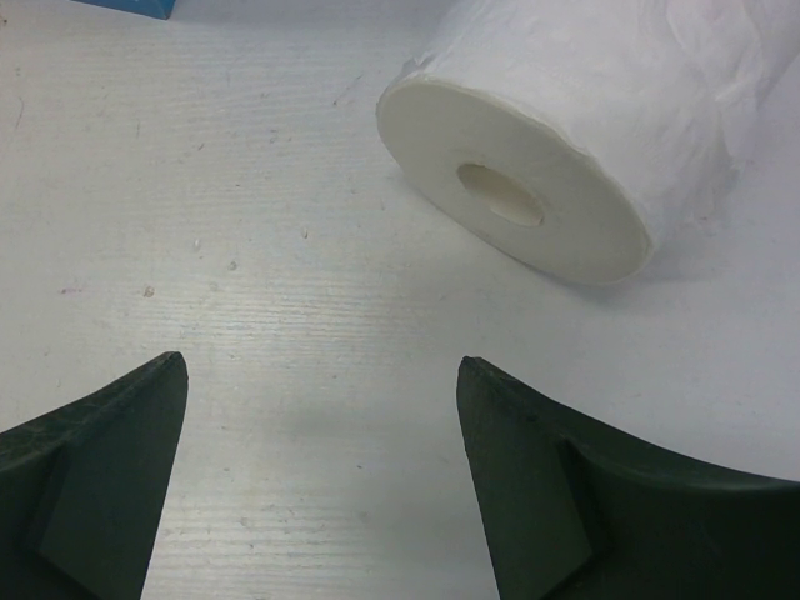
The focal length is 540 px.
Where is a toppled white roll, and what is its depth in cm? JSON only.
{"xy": [568, 113], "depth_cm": 14.5}
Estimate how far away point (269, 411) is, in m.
0.248
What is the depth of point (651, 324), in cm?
23.7
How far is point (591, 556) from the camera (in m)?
0.074
